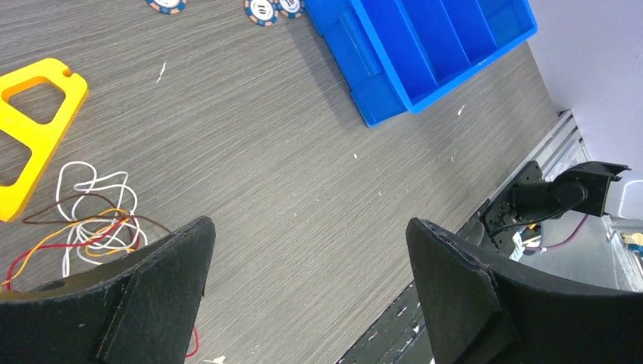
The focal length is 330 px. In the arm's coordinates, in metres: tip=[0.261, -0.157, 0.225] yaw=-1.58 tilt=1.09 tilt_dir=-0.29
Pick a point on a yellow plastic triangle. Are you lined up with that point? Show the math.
Yellow plastic triangle: pixel (41, 136)
Where the gripper would land, going straight down: (219, 227)
Offset right in the picture ~ -0.147 m
Offset up in the picture ~ 0.073 m
Picture right, in the arm's axes = (cos(yaw), sin(yaw)) = (cos(-1.58), sin(-1.58)) = (-0.009, -1.000)
Picture up, in the arm's axes = (-sin(yaw), cos(yaw)) = (1.000, -0.009)
Move = offset right * picture right + offset up * picture up = -0.147 * (-0.009, -1.000) + 0.073 * (1.000, -0.009) = (0.074, 0.146) m
Target = tip + move = (0.261, -0.157) + (0.074, 0.146) = (0.335, -0.011) m
Length of the move = sqrt(0.074**2 + 0.146**2) = 0.164 m
Lined up (within 0.02 m)? 0.164 >= 0.02, so no
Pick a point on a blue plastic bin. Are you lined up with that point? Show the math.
Blue plastic bin: pixel (409, 45)
Where the gripper would land, going straight down: (219, 227)
Offset right in the picture ~ 0.224 m
Offset up in the picture ~ 0.237 m
Picture right, in the arm's axes = (cos(yaw), sin(yaw)) = (cos(-1.58), sin(-1.58)) = (-0.009, -1.000)
Picture up, in the arm's axes = (-sin(yaw), cos(yaw)) = (1.000, -0.009)
Move = offset right * picture right + offset up * picture up = 0.224 * (-0.009, -1.000) + 0.237 * (1.000, -0.009) = (0.235, -0.226) m
Target = tip + move = (0.261, -0.157) + (0.235, -0.226) = (0.496, -0.383) m
Length of the move = sqrt(0.235**2 + (-0.226)**2) = 0.326 m
Lined up (within 0.02 m)? 0.326 >= 0.02, so no
